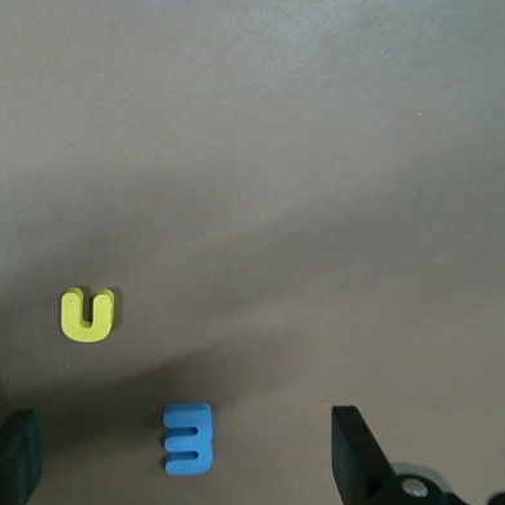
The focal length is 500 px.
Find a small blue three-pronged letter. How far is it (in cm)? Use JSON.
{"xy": [189, 437], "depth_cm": 24.8}
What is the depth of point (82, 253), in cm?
23.0
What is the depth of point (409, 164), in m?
0.233
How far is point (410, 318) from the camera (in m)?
0.250
